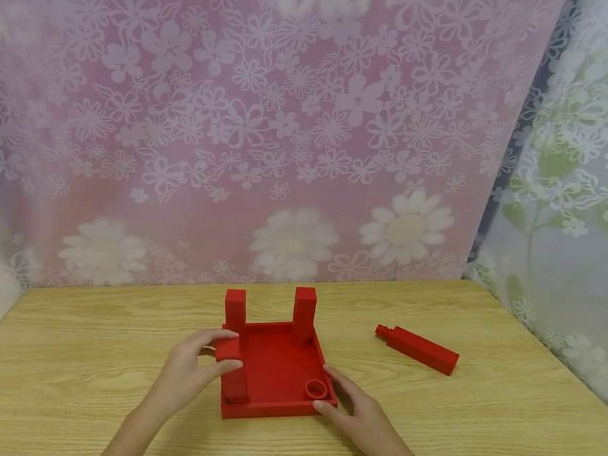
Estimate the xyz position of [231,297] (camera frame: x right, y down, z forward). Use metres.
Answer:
(-0.114, 0.122, 0.514)

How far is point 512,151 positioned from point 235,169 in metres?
0.516

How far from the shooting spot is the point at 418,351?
60.0cm

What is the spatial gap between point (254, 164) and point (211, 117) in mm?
112

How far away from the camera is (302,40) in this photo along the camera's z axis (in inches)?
19.07

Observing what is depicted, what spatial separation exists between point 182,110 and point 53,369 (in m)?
0.519

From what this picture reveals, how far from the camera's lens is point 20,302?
59.6cm

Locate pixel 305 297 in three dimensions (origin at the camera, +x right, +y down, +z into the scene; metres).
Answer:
(0.000, 0.123, 0.543)

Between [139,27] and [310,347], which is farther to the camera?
[310,347]

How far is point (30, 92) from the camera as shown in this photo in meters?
0.433

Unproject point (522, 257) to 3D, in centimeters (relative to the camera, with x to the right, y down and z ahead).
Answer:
(39.4, 6.0, 70.2)

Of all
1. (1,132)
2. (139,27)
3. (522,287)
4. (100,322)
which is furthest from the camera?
(522,287)

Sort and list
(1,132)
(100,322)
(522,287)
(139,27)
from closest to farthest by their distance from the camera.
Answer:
(139,27)
(1,132)
(100,322)
(522,287)

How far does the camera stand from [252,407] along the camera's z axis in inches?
18.42

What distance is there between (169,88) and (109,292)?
1.565 ft

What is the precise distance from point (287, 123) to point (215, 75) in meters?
0.140

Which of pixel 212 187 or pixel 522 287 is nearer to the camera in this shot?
pixel 212 187

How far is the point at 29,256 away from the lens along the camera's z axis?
0.602 metres

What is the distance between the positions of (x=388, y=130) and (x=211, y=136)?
29.8cm

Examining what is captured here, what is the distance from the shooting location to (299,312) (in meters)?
0.556

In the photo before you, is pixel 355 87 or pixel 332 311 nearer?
pixel 355 87

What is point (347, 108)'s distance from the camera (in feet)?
1.847

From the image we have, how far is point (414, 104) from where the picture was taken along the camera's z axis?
1.905ft
